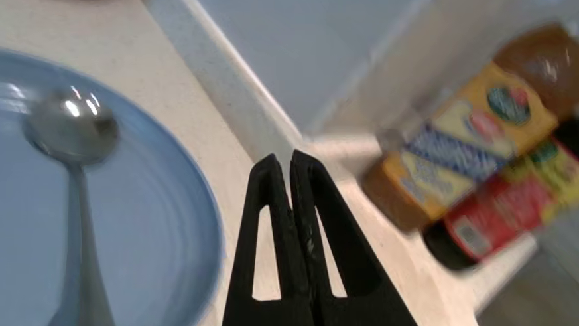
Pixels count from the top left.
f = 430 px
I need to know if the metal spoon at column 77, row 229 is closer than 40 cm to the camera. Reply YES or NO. YES
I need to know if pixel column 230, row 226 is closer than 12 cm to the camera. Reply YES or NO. NO
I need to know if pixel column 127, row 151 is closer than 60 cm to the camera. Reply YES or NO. YES
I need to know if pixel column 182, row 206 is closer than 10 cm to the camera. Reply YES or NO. NO
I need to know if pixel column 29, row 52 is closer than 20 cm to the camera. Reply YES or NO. NO
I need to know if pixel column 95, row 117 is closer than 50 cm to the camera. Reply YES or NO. YES
